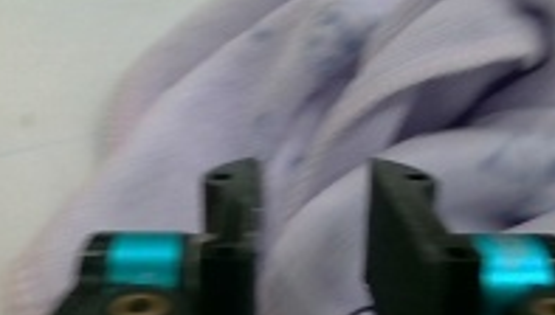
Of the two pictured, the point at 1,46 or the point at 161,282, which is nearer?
the point at 161,282

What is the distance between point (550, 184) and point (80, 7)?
0.168m

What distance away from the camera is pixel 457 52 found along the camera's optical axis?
14.9 centimetres

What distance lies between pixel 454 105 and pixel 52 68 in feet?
0.414

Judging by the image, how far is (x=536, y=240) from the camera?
8.2 cm

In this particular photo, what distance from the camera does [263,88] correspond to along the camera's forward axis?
6.76 inches

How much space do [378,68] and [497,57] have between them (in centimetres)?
3.0

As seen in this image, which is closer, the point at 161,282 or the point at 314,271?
the point at 161,282

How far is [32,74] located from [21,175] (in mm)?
43

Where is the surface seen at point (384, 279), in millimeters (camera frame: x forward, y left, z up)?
(94, -16, -19)

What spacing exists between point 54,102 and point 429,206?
0.135 meters

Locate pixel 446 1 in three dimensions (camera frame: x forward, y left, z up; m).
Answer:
(0.157, -0.042, 0.039)

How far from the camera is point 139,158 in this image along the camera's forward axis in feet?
0.527

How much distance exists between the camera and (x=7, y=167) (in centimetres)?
16.8

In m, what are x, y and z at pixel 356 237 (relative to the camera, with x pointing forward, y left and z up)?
(0.116, -0.015, -0.015)

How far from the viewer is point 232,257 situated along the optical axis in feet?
0.249

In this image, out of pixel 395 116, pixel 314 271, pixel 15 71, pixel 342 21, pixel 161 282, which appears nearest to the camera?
pixel 161 282

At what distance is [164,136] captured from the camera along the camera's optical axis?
0.164m

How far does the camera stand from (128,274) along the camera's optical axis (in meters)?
0.077

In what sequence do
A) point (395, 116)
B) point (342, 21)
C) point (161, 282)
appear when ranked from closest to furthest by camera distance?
point (161, 282), point (395, 116), point (342, 21)

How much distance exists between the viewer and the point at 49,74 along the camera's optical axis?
19.6cm

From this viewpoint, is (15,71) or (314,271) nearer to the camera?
(314,271)
